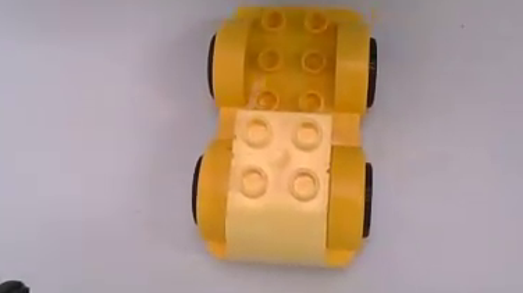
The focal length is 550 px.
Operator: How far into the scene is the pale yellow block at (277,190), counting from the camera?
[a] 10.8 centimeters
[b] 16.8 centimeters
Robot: b
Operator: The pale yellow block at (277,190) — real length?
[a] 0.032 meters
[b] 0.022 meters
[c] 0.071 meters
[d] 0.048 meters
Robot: d
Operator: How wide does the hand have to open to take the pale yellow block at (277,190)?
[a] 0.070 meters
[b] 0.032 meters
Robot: b
